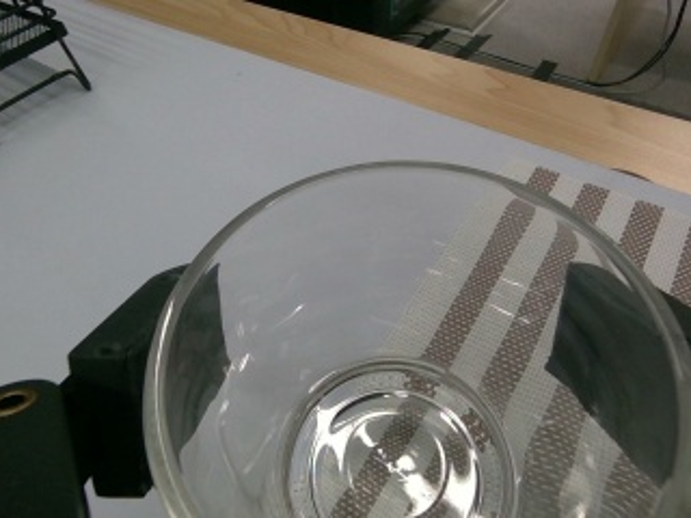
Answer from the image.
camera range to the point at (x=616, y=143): 10.3in
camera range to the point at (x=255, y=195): 8.9in
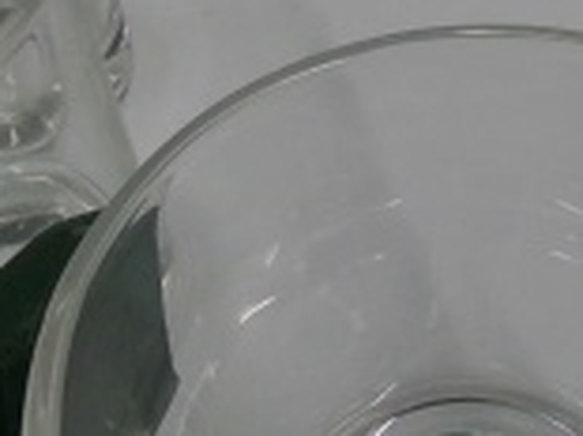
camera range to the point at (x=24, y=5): 4.2in
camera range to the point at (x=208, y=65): 8.9in
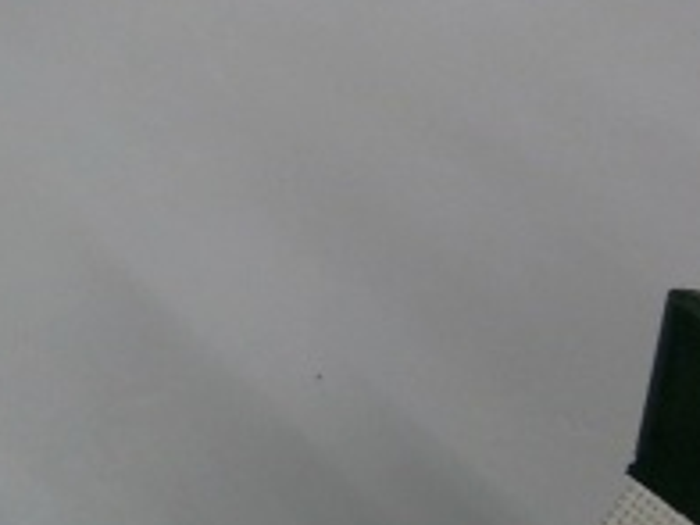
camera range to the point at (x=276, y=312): 6.1in
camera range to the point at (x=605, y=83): 7.5in
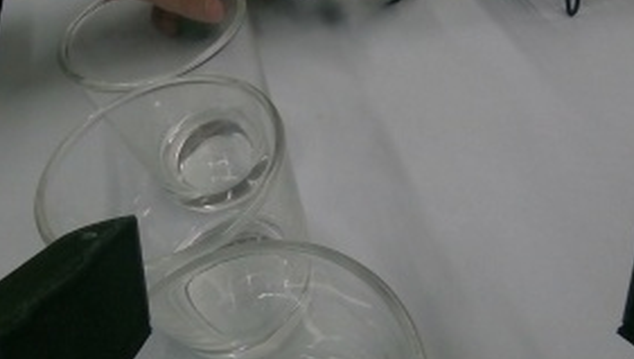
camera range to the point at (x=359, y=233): 8.5in
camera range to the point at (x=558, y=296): 7.1in
